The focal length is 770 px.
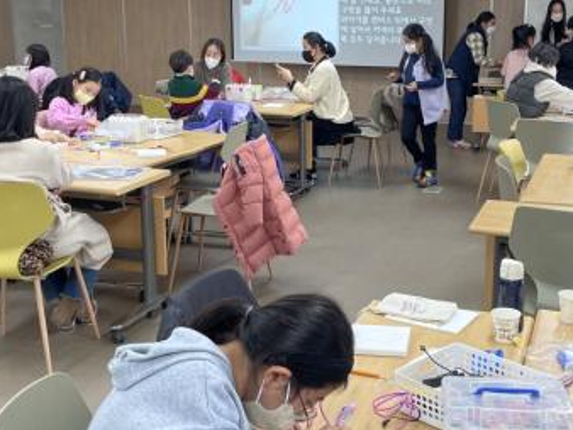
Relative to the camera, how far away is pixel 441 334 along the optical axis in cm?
216

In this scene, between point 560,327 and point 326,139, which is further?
point 326,139

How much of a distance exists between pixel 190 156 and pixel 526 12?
660cm

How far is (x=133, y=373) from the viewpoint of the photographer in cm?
144

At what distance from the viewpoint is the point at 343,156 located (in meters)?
8.54

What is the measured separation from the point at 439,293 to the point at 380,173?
3361 mm

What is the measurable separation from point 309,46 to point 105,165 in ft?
10.2

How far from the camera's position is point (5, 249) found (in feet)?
11.5

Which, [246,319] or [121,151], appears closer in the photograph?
[246,319]

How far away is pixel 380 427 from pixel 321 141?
5515 millimetres

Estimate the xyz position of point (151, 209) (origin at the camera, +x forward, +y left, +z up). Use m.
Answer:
(4.18, 0.70, 0.03)

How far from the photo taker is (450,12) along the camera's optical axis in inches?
410

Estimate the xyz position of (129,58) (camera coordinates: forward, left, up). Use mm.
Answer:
(12499, 2464, 2494)

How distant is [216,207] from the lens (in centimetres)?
385

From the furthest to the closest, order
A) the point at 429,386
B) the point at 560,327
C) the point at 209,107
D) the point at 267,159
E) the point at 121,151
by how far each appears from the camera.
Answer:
1. the point at 209,107
2. the point at 121,151
3. the point at 267,159
4. the point at 560,327
5. the point at 429,386

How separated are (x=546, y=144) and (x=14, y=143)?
3.48 meters

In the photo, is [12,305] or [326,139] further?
[326,139]

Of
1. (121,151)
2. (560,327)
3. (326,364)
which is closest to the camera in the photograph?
(326,364)

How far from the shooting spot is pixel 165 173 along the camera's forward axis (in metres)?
4.23

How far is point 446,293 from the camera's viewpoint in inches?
174

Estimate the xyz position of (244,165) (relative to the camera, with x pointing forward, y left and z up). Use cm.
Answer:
(376, 20, 24)

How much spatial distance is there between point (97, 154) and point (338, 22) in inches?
268

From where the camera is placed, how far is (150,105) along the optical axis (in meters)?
6.39
